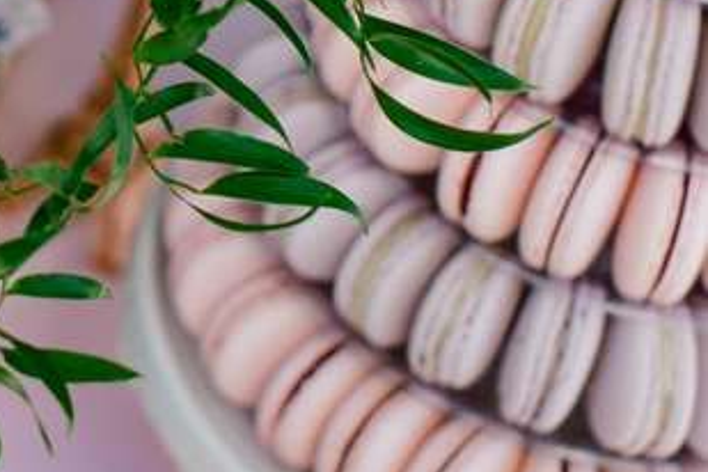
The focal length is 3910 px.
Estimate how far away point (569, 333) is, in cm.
99.5
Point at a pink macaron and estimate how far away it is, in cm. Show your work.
Position in the image: (551, 356)
Edge pixels: (523, 429), (576, 287)
Span in the image = √((576 − 523)² + (429 − 287)²) = 152 px
Actual span ≈ 3.9 cm
Distance from the camera = focal length × actual span / span in the image = 3910 × 3.9 / 152 = 100.3 cm
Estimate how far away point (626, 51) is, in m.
0.96
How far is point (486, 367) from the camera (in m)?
1.02
